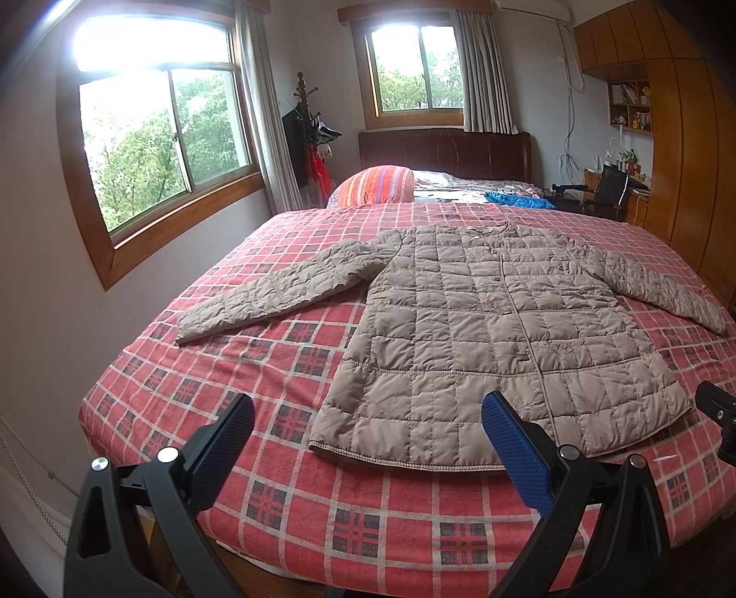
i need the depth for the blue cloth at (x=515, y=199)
about 167 cm
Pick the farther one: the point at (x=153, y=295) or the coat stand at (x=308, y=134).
the coat stand at (x=308, y=134)
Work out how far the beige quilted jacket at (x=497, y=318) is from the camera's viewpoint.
about 38 cm
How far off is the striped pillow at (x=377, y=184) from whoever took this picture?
about 158 cm
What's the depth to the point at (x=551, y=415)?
about 24 cm
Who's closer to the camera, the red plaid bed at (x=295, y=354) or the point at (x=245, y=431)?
the point at (x=245, y=431)
